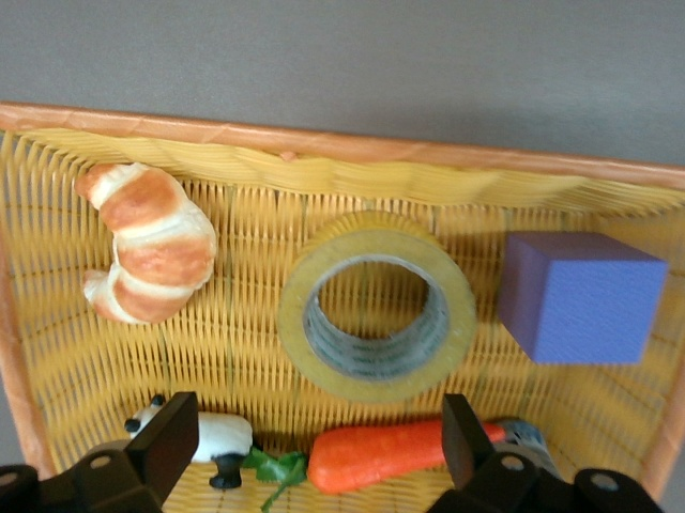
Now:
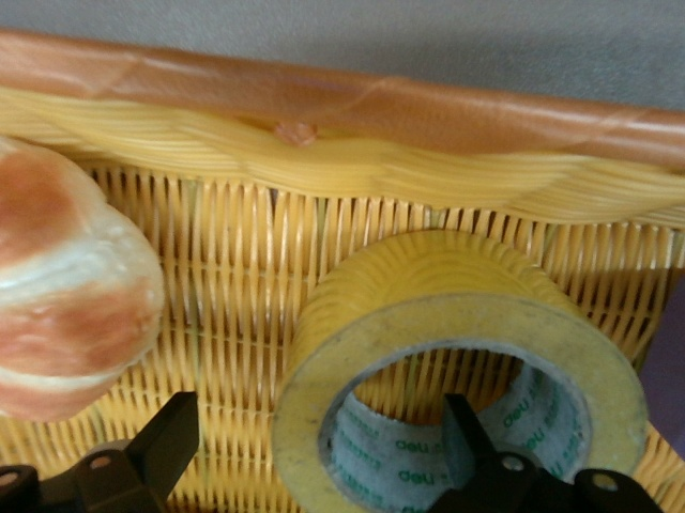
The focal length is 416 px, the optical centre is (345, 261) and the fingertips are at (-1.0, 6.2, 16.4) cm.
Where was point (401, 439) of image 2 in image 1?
[357, 345]
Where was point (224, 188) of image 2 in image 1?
[248, 191]
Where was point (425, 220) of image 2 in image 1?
[363, 206]
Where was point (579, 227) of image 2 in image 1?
[449, 207]
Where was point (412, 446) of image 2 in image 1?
[363, 347]
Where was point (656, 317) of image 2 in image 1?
[502, 261]
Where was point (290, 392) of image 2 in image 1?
[287, 289]
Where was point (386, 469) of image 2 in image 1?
[345, 354]
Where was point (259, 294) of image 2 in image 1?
[268, 253]
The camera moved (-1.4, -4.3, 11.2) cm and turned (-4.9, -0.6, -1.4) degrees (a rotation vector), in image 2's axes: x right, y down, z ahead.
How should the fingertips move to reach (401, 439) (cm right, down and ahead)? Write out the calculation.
In image 1: (357, 345)
Lens distortion: small
Without the rotation = (357, 345) rotated by (4.9, 0.6, 1.4) degrees = (360, 309)
Shift in y = 309 - 439 = -130 px
Pixels from centre = 309 - 261 = 48 px
Depth = (focal length * move down - pixels from centre * move ahead) / shift = (416 * (-4.3) - 48 * 11.2) / (-130) = (-1788.8 - 537.6) / (-130) = -2326.4 / (-130) = 17.9 cm
Right of the camera = (x - centre x) * depth / focal length = (401 - 345) * 17.9 / 416 = 2.4 cm
Down from the camera = (y - centre y) * depth / focal length = (439 - 261) * 17.9 / 416 = 7.7 cm
From the fingertips = (right, down, depth) - fingertips = (2.4, 7.7, 17.9) - (-1.0, 6.2, 16.4) = (3.4, 1.5, 1.5) cm
Would the fingertips close on that exact spot? maybe
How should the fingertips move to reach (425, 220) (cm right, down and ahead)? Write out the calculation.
In image 1: (363, 206)
Lens distortion: small
Without the rotation = (363, 206) rotated by (4.9, 0.6, 1.4) degrees = (369, 170)
Shift in x = 369 - 425 = -56 px
Pixels from centre = 369 - 345 = 24 px
Depth = (focal length * move right - pixels from centre * move ahead) / shift = (416 * (-1.4) - 24 * 11.2) / (-56) = (-582.4 - 268.8) / (-56) = -851.2 / (-56) = 15.2 cm
Right of the camera = (x - centre x) * depth / focal length = (425 - 345) * 15.2 / 416 = 2.9 cm
Down from the camera = (y - centre y) * depth / focal length = (220 - 261) * 15.2 / 416 = -1.5 cm
From the fingertips = (right, down, depth) - fingertips = (2.9, -1.5, 15.2) - (-1.0, 6.2, 16.4) = (3.9, -7.7, -1.2) cm
Would the fingertips close on that exact spot? no
